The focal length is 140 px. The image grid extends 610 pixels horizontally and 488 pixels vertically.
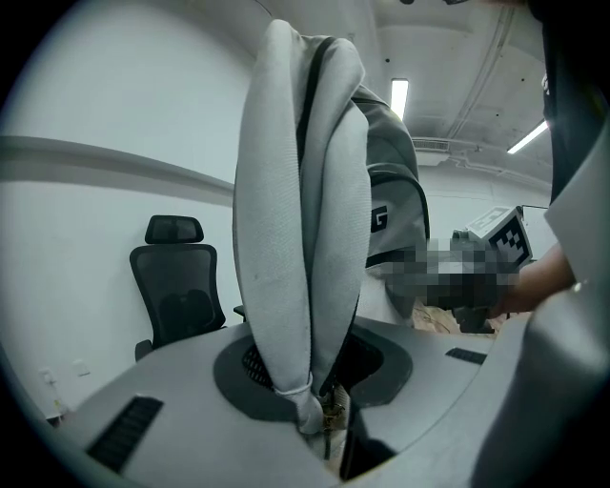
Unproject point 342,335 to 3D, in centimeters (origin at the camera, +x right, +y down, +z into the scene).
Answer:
(1.9, 4.8, 6.7)

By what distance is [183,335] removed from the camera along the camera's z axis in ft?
1.916

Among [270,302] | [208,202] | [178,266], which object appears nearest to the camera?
[270,302]

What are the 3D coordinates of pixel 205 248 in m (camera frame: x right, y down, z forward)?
(-0.645, 0.031, 0.816)

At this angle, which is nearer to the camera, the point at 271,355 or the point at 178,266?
the point at 271,355

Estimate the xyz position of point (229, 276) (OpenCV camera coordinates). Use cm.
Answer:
(-61.5, 27.0, 106.3)

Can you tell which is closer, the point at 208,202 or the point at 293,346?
the point at 293,346

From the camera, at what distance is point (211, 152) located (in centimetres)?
78.0

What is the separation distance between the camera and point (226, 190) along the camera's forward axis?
3.335 feet

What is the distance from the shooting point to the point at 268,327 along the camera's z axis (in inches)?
2.39

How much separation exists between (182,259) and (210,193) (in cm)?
53.0

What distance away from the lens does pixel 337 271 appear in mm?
64

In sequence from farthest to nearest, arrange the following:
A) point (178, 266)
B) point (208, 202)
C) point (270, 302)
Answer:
point (208, 202), point (178, 266), point (270, 302)

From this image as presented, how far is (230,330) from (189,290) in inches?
36.07

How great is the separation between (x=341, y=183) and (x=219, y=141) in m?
1.225

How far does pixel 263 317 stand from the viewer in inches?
2.36

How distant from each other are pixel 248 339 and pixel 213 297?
99.1cm

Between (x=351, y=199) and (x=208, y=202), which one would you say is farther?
(x=208, y=202)

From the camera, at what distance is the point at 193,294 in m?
0.701

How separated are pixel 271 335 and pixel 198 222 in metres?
0.996

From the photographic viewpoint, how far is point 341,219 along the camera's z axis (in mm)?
62

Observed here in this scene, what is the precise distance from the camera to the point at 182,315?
614mm

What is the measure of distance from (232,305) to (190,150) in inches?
45.88
